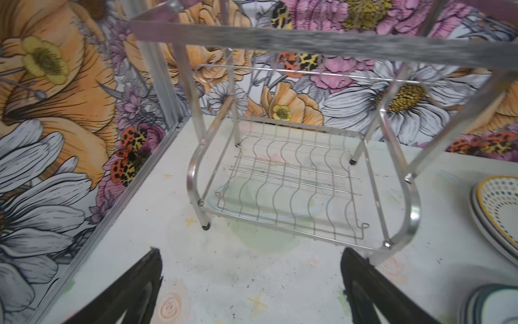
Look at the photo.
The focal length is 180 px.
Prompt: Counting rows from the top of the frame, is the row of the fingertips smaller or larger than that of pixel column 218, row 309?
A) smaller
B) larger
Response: A

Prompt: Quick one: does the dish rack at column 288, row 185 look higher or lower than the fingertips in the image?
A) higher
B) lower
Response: A

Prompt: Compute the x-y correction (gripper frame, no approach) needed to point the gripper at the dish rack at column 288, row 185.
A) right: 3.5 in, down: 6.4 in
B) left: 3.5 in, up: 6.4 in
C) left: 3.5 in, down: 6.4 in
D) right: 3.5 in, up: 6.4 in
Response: A

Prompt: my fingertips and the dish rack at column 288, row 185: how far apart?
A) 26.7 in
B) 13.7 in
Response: B

